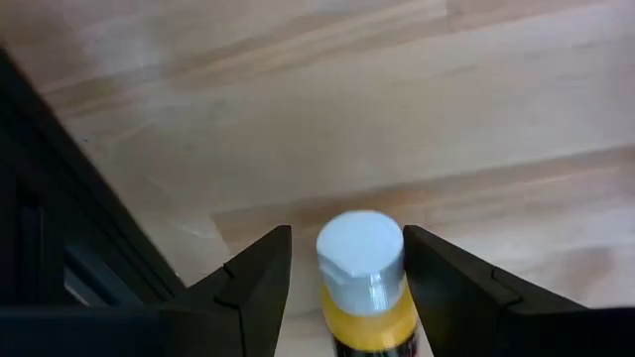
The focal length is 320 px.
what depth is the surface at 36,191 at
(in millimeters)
86 mm

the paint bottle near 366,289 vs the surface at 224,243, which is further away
The surface at 224,243

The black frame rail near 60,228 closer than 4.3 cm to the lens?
No

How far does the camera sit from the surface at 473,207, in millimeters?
110 mm

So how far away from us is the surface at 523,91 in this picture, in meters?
0.085 m

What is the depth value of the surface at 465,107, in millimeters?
88 mm

